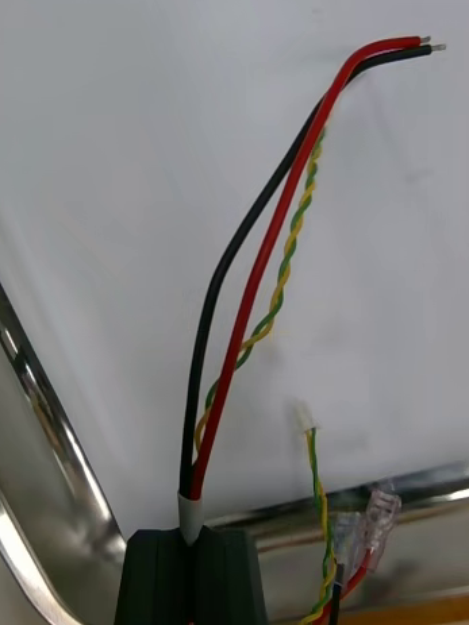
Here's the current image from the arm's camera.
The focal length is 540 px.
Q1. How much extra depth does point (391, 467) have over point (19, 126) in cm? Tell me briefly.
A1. 3.0 cm behind.

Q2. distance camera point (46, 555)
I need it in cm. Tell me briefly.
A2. Roughly 16.2 cm from the viewpoint.

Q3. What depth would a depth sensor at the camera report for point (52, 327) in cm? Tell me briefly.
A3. Close to 16.2 cm.

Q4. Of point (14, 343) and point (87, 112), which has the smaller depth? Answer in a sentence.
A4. That's point (87, 112).

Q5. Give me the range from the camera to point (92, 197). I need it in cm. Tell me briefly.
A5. 14.7 cm from the camera.

